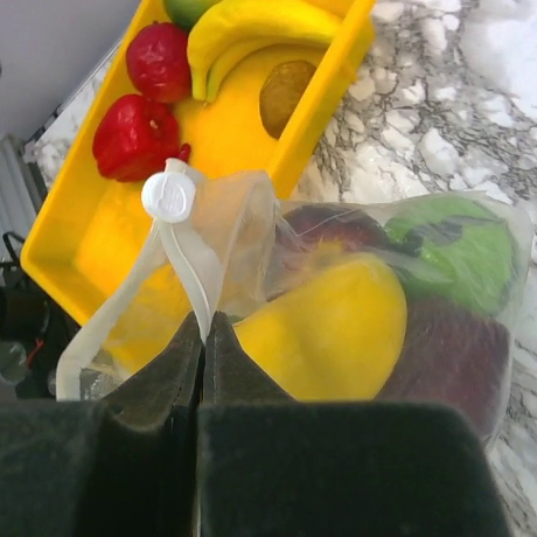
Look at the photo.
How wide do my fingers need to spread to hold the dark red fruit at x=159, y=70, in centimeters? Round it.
A grasp on the dark red fruit at x=159, y=70 requires a jaw opening of about 6 centimeters.

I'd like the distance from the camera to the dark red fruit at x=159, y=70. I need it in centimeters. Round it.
The range from the camera to the dark red fruit at x=159, y=70 is 44 centimeters.

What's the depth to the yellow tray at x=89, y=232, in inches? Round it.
The yellow tray at x=89, y=232 lies at roughly 21 inches from the camera.

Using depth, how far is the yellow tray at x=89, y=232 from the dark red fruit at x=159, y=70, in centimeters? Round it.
A straight line from the yellow tray at x=89, y=232 to the dark red fruit at x=159, y=70 would be 20 centimeters long.

